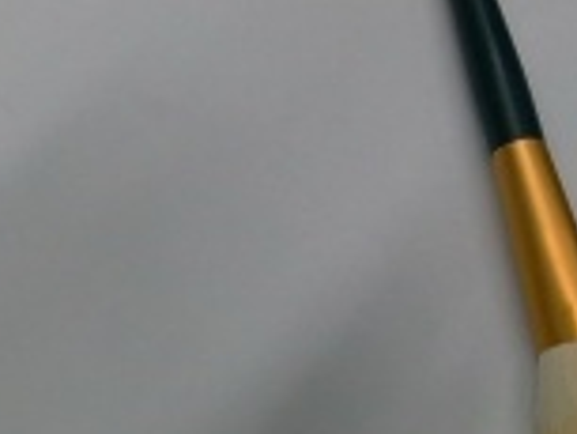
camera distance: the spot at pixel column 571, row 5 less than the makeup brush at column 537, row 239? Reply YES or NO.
NO.

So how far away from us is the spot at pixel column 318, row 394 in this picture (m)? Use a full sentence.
The depth of the spot at pixel column 318, row 394 is 0.17 m.

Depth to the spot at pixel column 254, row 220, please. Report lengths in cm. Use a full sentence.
Measured from the camera, the spot at pixel column 254, row 220 is 19 cm away.

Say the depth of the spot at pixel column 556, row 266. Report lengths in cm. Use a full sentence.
The spot at pixel column 556, row 266 lies at roughly 18 cm from the camera.

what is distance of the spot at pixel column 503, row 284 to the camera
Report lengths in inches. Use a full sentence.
The depth of the spot at pixel column 503, row 284 is 7 in.

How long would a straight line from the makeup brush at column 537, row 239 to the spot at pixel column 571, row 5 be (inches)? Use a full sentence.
The direct distance between the makeup brush at column 537, row 239 and the spot at pixel column 571, row 5 works out to 3 in.

